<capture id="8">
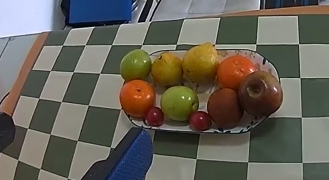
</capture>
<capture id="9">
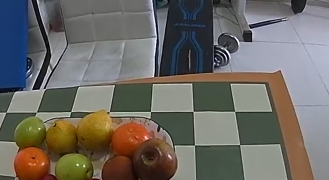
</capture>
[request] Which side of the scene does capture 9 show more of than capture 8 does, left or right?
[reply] right
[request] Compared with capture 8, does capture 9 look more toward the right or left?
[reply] right
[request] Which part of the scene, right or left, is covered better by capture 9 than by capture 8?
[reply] right
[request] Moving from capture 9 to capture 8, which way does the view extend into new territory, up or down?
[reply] down
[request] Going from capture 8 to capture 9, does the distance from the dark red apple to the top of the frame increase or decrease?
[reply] increase
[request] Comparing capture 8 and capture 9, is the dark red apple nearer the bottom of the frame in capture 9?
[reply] yes
